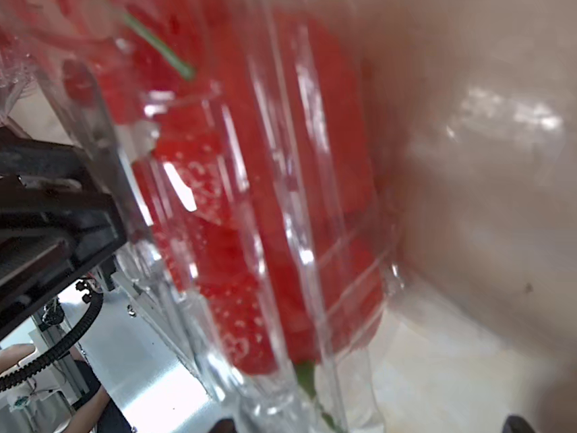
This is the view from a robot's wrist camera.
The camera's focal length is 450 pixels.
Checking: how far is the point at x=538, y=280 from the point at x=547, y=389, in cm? 2.5 cm
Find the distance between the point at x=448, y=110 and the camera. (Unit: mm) 74 mm
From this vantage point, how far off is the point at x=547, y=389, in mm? 86 mm
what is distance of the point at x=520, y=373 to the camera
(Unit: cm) 9.0 cm
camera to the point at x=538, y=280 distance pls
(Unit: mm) 77 mm
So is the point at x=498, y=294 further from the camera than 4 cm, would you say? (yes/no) Yes
